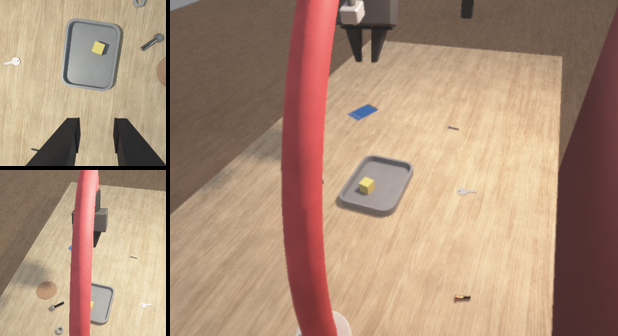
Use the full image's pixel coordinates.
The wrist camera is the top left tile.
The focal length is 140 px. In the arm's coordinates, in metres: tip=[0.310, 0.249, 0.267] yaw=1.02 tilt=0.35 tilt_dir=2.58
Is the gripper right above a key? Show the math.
Key: at (13, 61)
Where the gripper would land: (97, 82)
Error right in the picture ≈ -0.217 m
Error up in the picture ≈ 0.053 m
Picture right, in the arm's axes = (cos(yaw), sin(yaw)) = (cos(1.02), sin(1.02)) = (0.523, 0.852)
Picture up, in the arm's axes = (-sin(yaw), cos(yaw)) = (-0.852, 0.523)
Move = error right × picture right + error up × picture up = -0.217 × (0.523, 0.852) + 0.053 × (-0.852, 0.523) = (-0.159, -0.157) m
Goal = tip + move = (0.310, 0.249) + (-0.159, -0.157) = (0.151, 0.092) m
Distance to move = √((-0.159)² + (-0.157)²) = 0.223 m
Lined up (within 0.02 m)? 0.223 ≥ 0.02, so no
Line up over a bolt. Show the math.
Bolt: at (155, 39)
Where the gripper would land: (97, 82)
Error right in the picture ≈ 0.144 m
Error up in the picture ≈ 0.112 m
Picture right, in the arm's axes = (cos(yaw), sin(yaw)) = (cos(1.02), sin(1.02)) = (0.523, 0.852)
Picture up, in the arm's axes = (-sin(yaw), cos(yaw)) = (-0.852, 0.523)
Move = error right × picture right + error up × picture up = 0.144 × (0.523, 0.852) + 0.112 × (-0.852, 0.523) = (-0.020, 0.181) m
Goal = tip + move = (0.310, 0.249) + (-0.020, 0.181) = (0.290, 0.430) m
Distance to move = √((-0.020)² + 0.181²) = 0.182 m
Lined up before the move (within 0.02 m)? 0.182 ≥ 0.02, so no
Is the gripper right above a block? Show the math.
Block: at (98, 48)
Where the gripper would land: (97, 82)
Error right in the picture ≈ 0.002 m
Error up in the picture ≈ 0.087 m
Picture right, in the arm's axes = (cos(yaw), sin(yaw)) = (cos(1.02), sin(1.02)) = (0.523, 0.852)
Picture up, in the arm's axes = (-sin(yaw), cos(yaw)) = (-0.852, 0.523)
Move = error right × picture right + error up × picture up = 0.002 × (0.523, 0.852) + 0.087 × (-0.852, 0.523) = (-0.073, 0.047) m
Goal = tip + move = (0.310, 0.249) + (-0.073, 0.047) = (0.237, 0.296) m
Distance to move = √((-0.073)² + 0.047²) = 0.087 m
Lined up (within 0.02 m)? 0.087 ≥ 0.02, so no
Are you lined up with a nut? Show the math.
Nut: at (137, 5)
Where the gripper would land: (97, 82)
Error right in the picture ≈ 0.097 m
Error up in the picture ≈ 0.193 m
Picture right, in the arm's axes = (cos(yaw), sin(yaw)) = (cos(1.02), sin(1.02)) = (0.523, 0.852)
Picture up, in the arm's axes = (-sin(yaw), cos(yaw)) = (-0.852, 0.523)
Move = error right × picture right + error up × picture up = 0.097 × (0.523, 0.852) + 0.193 × (-0.852, 0.523) = (-0.114, 0.184) m
Goal = tip + move = (0.310, 0.249) + (-0.114, 0.184) = (0.196, 0.433) m
Distance to move = √((-0.114)² + 0.184²) = 0.216 m
Lined up (within 0.02 m)? 0.216 ≥ 0.02, so no
